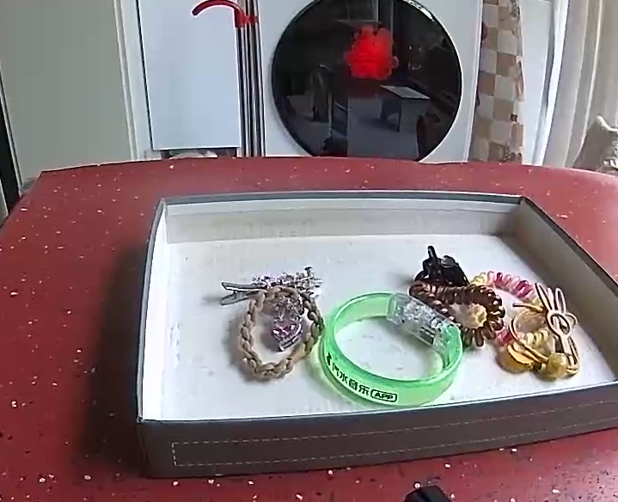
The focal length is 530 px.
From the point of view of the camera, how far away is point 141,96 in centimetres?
122.8

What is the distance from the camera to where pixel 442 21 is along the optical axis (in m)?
1.247

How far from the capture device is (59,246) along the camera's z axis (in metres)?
0.378

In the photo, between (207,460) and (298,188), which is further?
(298,188)

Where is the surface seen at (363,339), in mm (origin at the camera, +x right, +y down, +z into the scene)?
(31, 48, 289)

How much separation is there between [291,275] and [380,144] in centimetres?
111.9

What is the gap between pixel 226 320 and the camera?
0.980 feet

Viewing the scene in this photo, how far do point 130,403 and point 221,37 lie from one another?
115.6cm

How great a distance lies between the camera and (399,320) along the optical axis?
0.301m

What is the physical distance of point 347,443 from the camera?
0.677ft

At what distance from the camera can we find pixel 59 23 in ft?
2.828

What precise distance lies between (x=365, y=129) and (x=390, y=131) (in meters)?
0.069

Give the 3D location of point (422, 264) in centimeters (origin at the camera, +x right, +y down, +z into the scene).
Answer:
(7.5, 0.7, 34.3)

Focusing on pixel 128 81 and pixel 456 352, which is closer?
pixel 456 352

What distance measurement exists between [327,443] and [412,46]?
1250mm

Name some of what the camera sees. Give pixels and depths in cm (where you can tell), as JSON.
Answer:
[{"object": "green translucent bangle", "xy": [391, 359]}, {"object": "silver rhinestone clip", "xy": [273, 286], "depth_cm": 30.8}, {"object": "grey tray", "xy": [419, 435], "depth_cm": 21.2}, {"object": "beige braided hair tie", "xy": [260, 340]}]

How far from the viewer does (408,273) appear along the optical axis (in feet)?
1.169

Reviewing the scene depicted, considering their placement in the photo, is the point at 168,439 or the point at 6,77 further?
the point at 6,77
